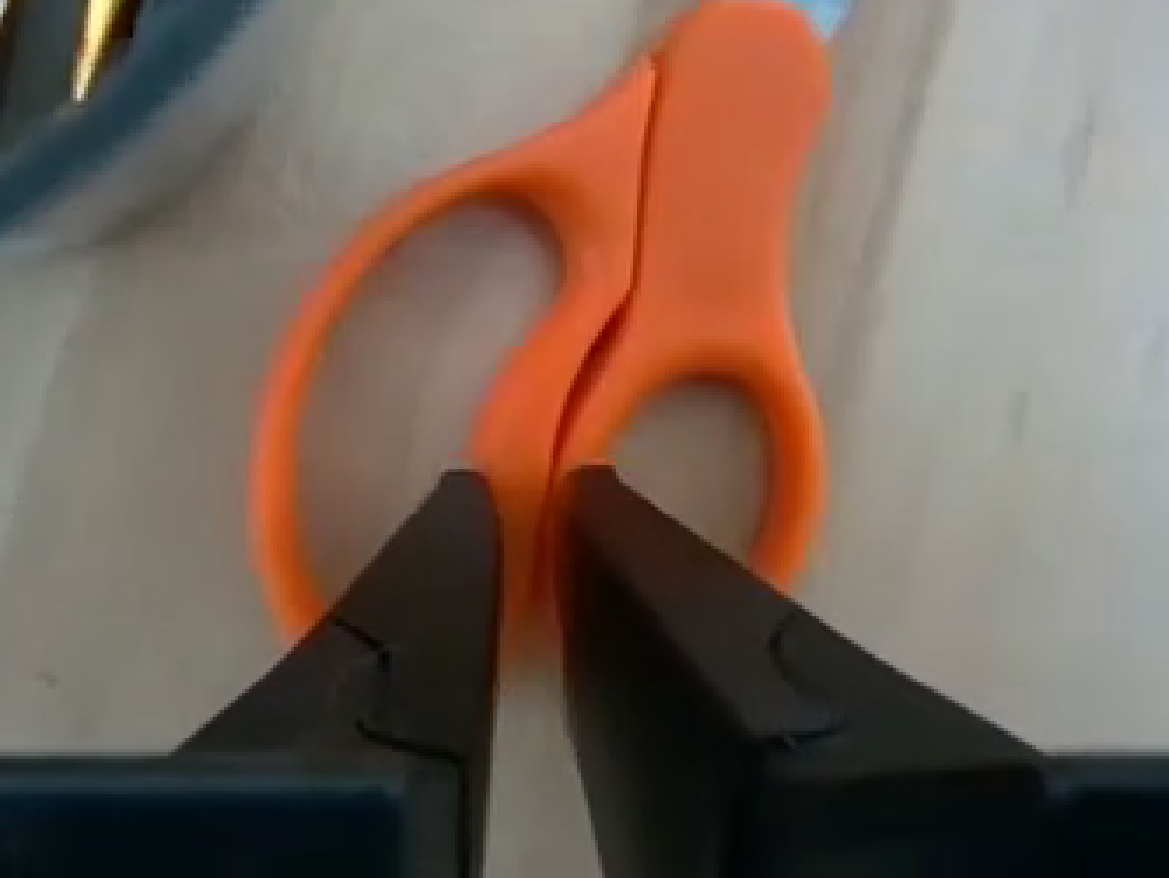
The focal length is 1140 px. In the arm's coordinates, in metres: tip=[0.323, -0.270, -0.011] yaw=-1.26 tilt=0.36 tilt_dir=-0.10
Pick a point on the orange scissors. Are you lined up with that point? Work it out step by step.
Orange scissors: at (659, 183)
Where the gripper would land: (518, 506)
Offset right in the image ≈ 0.012 m
Offset up in the image ≈ 0.031 m
Image right, in the arm's axes = (cos(yaw), sin(yaw)) = (cos(-1.26), sin(-1.26)) = (0.306, -0.952)
Image up, in the arm's axes = (-sin(yaw), cos(yaw)) = (0.952, 0.306)
Move = offset right × image right + offset up × image up = 0.012 × (0.306, -0.952) + 0.031 × (0.952, 0.306) = (0.033, -0.002) m
New position = tip + move = (0.323, -0.270) + (0.033, -0.002) = (0.356, -0.272) m
Length of the move = √(0.033² + (-0.002)²) = 0.033 m
Lined up (within 0.02 m)? 0.033 ≥ 0.02, so no
